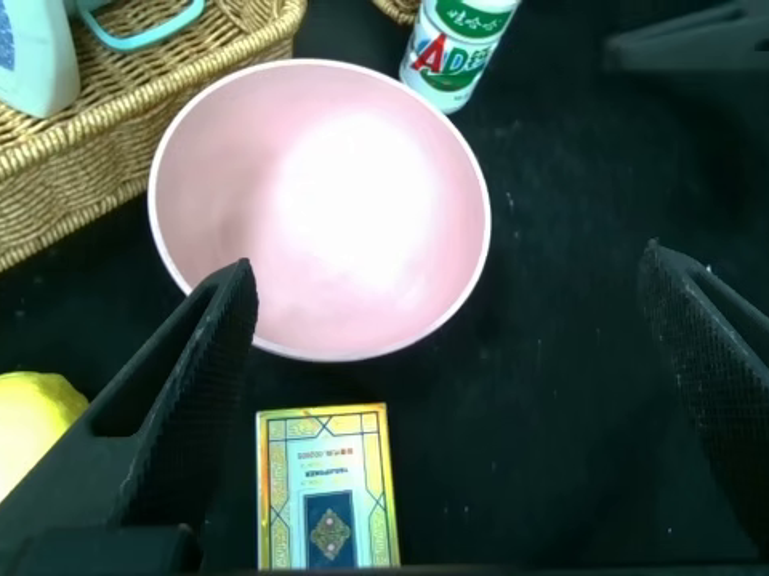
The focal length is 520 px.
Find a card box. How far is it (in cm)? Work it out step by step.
Location: (322, 490)
Opposite edges: (256, 493), (392, 483)
Size in the image = √((392 − 256)² + (493 − 483)²) = 136 px
True size ≈ 6.0 cm
Depth = focal length × true size / size in the image = 520 × 6.0 / 136 = 22.9 cm
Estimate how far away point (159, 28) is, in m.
0.297
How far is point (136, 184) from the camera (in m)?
0.273
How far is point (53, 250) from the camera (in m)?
0.257
